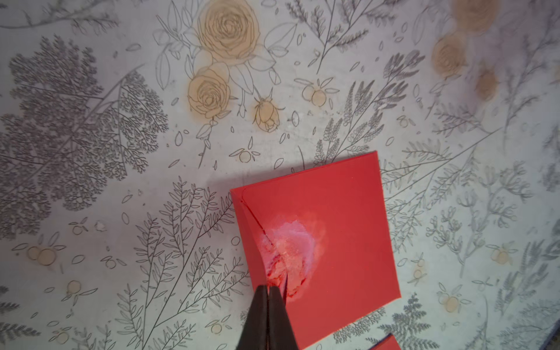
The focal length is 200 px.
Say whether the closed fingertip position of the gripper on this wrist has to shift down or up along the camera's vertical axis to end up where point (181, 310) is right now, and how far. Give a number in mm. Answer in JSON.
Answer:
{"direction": "down", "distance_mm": 32}

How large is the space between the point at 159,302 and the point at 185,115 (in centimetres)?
11.7

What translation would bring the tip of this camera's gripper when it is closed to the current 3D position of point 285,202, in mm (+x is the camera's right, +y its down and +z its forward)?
(7, -38, 26)

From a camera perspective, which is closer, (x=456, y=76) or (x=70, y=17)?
(x=70, y=17)

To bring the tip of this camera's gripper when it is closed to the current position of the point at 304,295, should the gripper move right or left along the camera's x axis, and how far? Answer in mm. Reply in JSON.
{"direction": "right", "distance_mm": 20}

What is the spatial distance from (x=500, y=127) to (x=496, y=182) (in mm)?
40

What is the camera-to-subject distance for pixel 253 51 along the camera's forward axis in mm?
124

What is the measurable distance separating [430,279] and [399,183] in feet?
0.260

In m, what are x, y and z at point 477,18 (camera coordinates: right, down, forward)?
(0.147, -0.110, 0.141)

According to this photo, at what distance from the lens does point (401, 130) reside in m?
0.141

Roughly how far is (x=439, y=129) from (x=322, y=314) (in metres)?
0.150

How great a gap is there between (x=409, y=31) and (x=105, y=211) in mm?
230

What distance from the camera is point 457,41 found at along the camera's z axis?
14.0cm

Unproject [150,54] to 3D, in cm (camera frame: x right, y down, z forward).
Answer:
(-7.3, -7.1, 11.6)

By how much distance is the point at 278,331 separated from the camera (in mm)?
65

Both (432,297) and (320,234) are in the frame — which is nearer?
(320,234)

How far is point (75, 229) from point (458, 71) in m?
0.279

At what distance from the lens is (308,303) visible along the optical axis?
0.411ft

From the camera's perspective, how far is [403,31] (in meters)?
0.134

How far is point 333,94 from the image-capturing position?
0.434 ft

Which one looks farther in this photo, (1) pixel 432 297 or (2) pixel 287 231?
(1) pixel 432 297

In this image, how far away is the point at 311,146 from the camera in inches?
5.27

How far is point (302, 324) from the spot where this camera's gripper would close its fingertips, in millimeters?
51

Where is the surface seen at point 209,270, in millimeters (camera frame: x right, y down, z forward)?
(-43, 56, 133)

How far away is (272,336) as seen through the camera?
6.3 cm
